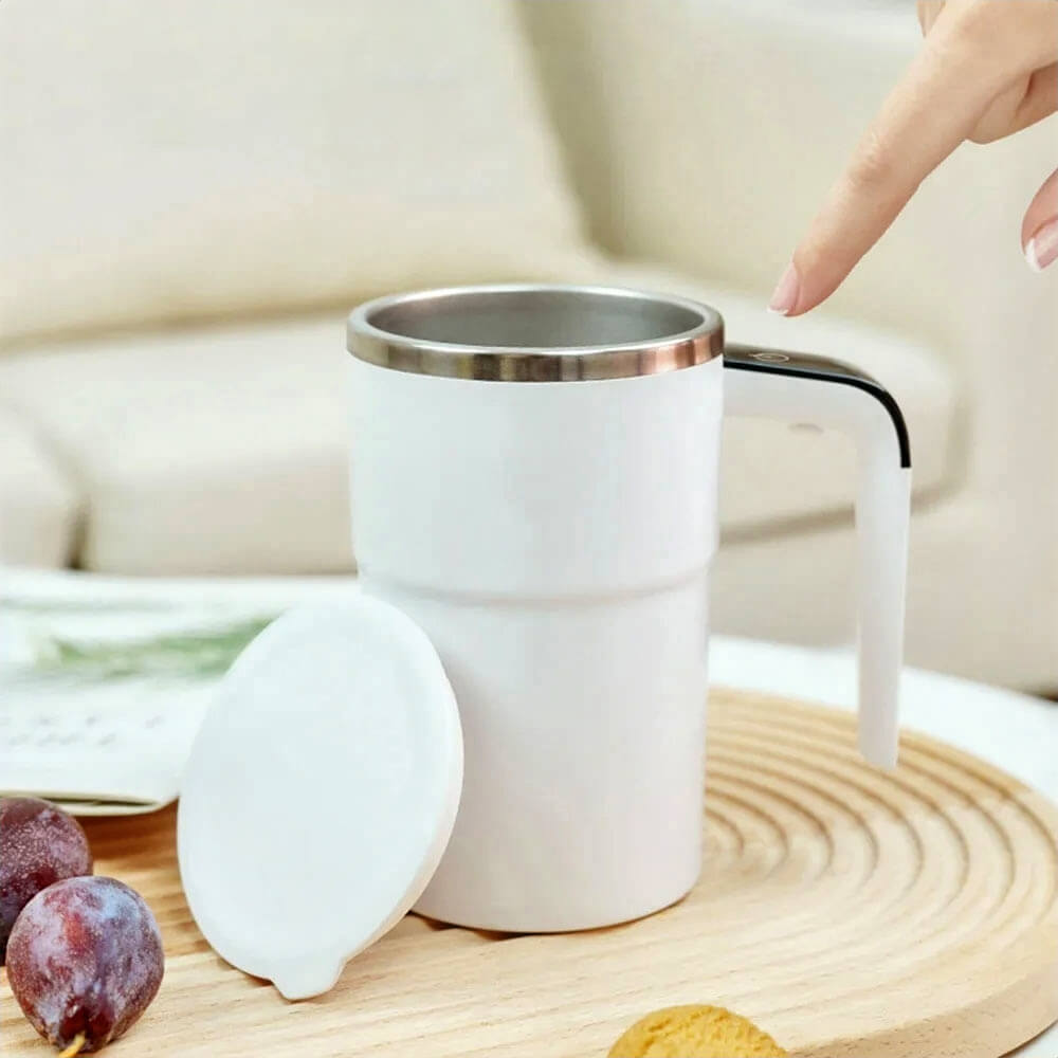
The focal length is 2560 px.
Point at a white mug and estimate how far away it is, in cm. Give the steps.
Position in the image: (586, 570)
Endpoints: (576, 290), (597, 925)
Size in pixels = √((597 - 576)² + (925 - 290)²) = 635 px
Actual size ≈ 13.7 cm
Distance from the camera = focal length · actual size / size in pixels = 2560 · 13.7 / 635 = 55.2 cm
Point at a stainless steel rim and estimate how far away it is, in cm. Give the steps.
Position in the image: (534, 360)
Endpoints: (347, 331), (722, 331)
Size in pixels = 722 - 347 = 375 px
Actual size ≈ 8.1 cm
Distance from the camera = focal length · actual size / size in pixels = 2560 · 8.1 / 375 = 55.3 cm
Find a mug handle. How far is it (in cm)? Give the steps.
Position in the image: (873, 504)
Endpoints: (806, 354), (895, 764)
Size in pixels = √((895 - 806)² + (764 - 354)²) = 420 px
Actual size ≈ 9.7 cm
Distance from the camera = focal length · actual size / size in pixels = 2560 · 9.7 / 420 = 59.1 cm
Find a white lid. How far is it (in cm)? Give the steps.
Position in the image: (320, 790)
Endpoints: (262, 974), (377, 600)
Size in pixels = √((377 - 262)² + (974 - 600)²) = 391 px
Actual size ≈ 8.4 cm
Distance from the camera = focal length · actual size / size in pixels = 2560 · 8.4 / 391 = 55.0 cm
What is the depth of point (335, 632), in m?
0.559
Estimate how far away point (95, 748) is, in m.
0.622
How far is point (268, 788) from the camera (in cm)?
55.6
